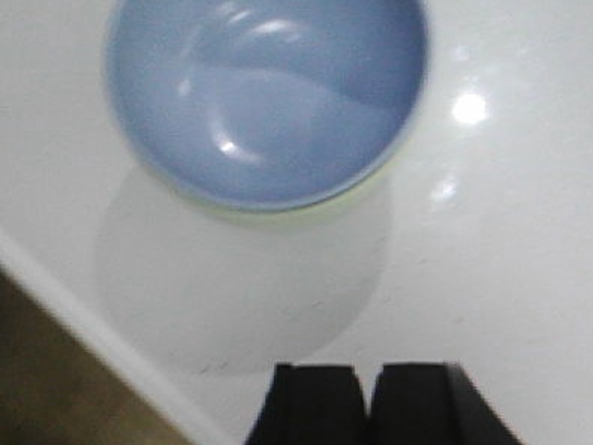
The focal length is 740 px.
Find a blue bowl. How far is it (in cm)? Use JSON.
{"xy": [267, 39], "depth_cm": 36.5}
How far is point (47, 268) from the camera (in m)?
0.35
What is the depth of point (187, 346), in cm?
33.3
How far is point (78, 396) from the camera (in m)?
1.04
